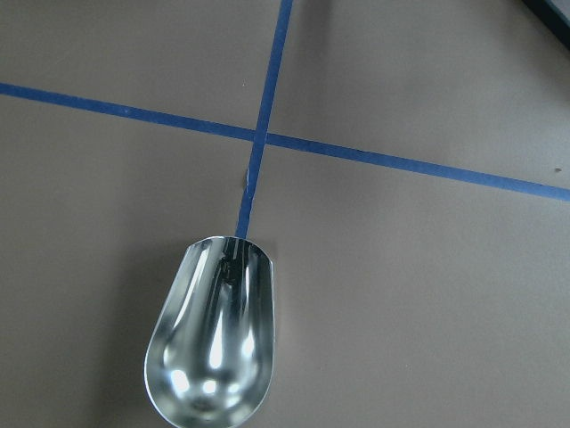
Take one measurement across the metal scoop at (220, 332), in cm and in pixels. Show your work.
Real size ≈ 9.4 cm
Edges: (153, 332), (273, 332)
Size in the image = 273 - 153 = 120 px
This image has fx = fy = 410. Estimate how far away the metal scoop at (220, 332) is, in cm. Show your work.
Depth = focal length * real size / size in the image = 410 * 9.4 / 120 = 32.1 cm
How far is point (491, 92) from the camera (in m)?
0.36
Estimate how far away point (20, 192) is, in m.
0.35
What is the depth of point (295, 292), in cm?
35.3
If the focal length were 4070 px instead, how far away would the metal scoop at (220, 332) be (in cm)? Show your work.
Depth = focal length * real size / size in the image = 4070 * 9.4 / 120 = 318.8 cm
